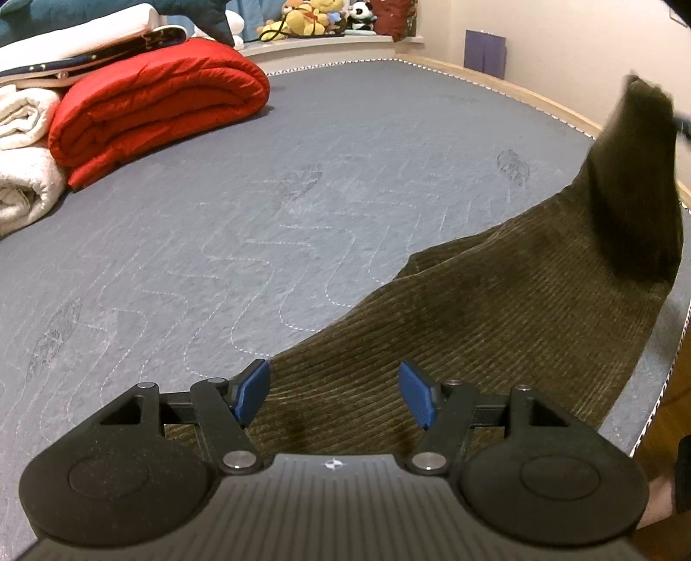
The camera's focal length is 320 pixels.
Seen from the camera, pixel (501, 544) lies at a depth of 0.035 meters.
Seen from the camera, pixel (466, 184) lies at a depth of 0.465 meters.
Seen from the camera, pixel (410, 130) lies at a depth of 0.621 meters.
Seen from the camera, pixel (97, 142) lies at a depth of 0.564 meters.
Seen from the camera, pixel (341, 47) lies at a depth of 1.163 meters.
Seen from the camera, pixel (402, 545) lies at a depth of 0.040 meters.
